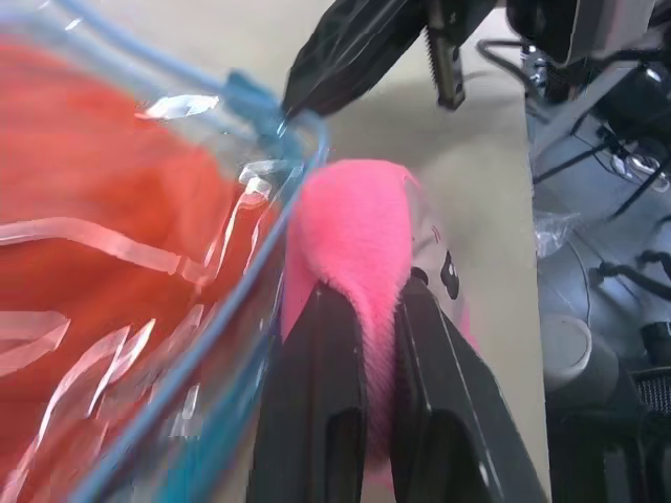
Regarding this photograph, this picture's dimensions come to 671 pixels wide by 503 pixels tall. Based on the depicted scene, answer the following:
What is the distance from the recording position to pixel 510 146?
0.285 meters

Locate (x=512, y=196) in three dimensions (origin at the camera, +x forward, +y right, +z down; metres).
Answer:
(0.257, 0.110, -0.036)

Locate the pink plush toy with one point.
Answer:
(363, 237)

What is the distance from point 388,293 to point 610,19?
14.2cm

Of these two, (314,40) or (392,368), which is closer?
(392,368)

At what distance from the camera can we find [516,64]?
333mm

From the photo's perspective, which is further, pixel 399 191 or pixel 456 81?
pixel 456 81

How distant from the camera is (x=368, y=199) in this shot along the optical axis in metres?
0.092

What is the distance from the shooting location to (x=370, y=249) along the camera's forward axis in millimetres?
82

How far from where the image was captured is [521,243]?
23.7 centimetres

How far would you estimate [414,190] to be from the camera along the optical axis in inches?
4.50

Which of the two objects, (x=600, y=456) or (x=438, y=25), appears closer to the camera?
(x=438, y=25)

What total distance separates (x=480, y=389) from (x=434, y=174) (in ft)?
0.630

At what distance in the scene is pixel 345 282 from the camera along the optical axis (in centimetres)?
7.7

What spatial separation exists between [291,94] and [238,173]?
40 mm

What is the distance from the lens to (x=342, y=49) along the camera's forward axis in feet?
0.521

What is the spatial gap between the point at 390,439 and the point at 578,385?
0.353 meters

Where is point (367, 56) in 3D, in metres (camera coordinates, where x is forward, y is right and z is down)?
(0.162, 0.013, -0.078)

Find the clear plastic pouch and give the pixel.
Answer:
[157,314]
